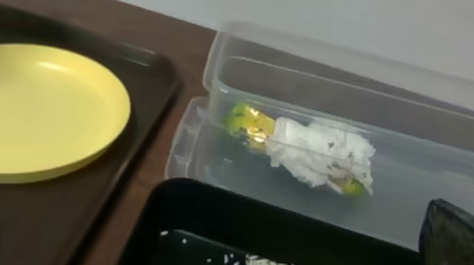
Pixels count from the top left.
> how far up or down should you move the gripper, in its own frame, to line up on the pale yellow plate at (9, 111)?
The gripper should go 10.5 centimetres down.
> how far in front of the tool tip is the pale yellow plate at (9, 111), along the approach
Around 25.6 centimetres forward.
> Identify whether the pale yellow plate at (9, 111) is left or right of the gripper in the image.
For the pale yellow plate at (9, 111), it's left.
